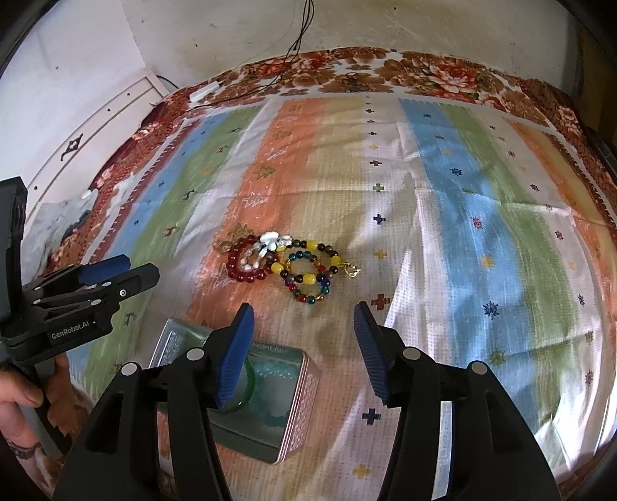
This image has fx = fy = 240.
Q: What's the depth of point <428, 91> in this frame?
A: About 20.5 inches
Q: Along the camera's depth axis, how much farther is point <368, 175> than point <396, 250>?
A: About 3.0 inches
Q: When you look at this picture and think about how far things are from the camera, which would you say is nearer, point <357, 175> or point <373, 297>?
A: Point <373, 297>
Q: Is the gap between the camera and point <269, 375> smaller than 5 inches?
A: No
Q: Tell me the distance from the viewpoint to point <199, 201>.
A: About 14.9 inches
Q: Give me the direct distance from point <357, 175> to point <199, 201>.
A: About 10.6 inches
